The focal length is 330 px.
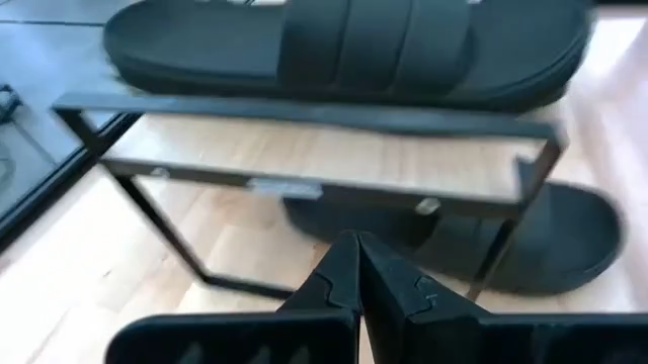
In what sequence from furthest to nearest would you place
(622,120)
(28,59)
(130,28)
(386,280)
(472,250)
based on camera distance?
1. (28,59)
2. (622,120)
3. (472,250)
4. (130,28)
5. (386,280)

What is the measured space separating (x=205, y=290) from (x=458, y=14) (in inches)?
10.51

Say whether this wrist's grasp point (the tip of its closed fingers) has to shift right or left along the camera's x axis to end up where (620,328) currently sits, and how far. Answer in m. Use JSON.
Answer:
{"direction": "right", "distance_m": 0.021}

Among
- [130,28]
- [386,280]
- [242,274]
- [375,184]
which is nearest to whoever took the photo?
[386,280]

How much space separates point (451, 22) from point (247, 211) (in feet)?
0.842

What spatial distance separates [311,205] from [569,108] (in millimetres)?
335

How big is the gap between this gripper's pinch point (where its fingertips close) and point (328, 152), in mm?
56

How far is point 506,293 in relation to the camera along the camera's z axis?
25.2 cm

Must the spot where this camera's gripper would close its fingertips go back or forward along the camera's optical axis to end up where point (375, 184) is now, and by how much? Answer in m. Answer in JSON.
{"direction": "forward", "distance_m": 0.030}

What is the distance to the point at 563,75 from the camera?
0.139m

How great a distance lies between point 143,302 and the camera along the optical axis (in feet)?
0.904

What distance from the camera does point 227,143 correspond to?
0.513 ft

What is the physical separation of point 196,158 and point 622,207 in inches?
14.03

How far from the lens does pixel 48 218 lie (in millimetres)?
348

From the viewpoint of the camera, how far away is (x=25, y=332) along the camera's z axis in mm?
267

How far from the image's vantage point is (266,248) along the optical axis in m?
0.300

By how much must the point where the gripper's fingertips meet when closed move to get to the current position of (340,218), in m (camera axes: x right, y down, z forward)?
(0.002, 0.009, 0.174)

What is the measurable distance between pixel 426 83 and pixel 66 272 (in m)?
0.351

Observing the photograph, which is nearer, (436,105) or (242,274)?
(436,105)

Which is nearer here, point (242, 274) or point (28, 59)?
point (242, 274)

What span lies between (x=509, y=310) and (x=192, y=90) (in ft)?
0.856

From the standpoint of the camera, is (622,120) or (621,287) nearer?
(621,287)

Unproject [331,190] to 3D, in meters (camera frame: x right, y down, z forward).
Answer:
(0.002, 0.002, 0.144)

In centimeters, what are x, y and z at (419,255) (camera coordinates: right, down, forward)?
(7.1, 5.3, 25.0)

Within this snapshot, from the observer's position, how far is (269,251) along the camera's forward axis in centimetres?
29.8

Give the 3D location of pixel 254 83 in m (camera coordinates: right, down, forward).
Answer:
(-0.034, -0.048, 0.153)

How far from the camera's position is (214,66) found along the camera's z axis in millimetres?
160
